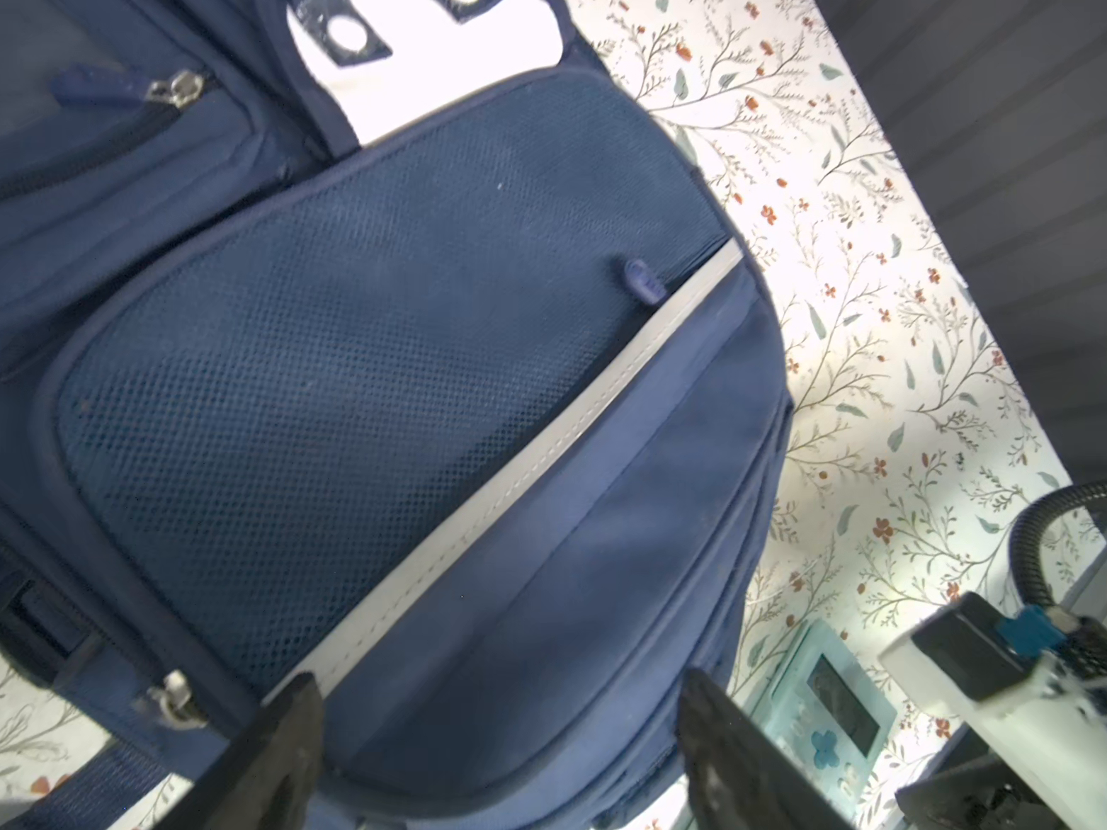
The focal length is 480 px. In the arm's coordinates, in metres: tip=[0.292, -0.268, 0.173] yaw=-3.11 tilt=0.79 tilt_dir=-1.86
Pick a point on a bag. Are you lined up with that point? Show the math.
Bag: pixel (394, 450)
Spot straight below the gripper: (457, 671)
Gap right in the picture ≈ -0.018 m
Gap up in the picture ≈ 0.054 m
Picture right, in the arm's axes = (cos(yaw), sin(yaw)) = (cos(-3.11), sin(-3.11)) = (-1.000, -0.032)
Picture up, in the arm's axes = (-sin(yaw), cos(yaw)) = (0.032, -1.000)
Move = gap right × picture right + gap up × picture up = -0.018 × (-1.000, -0.032) + 0.054 × (0.032, -1.000) = (0.020, -0.053) m
Goal = tip + move = (0.292, -0.268) + (0.020, -0.053) = (0.312, -0.321) m
Length of the move = √(0.020² + (-0.053)²) = 0.057 m
Lined up (within 0.02 m)? 0.057 ≥ 0.02, so no
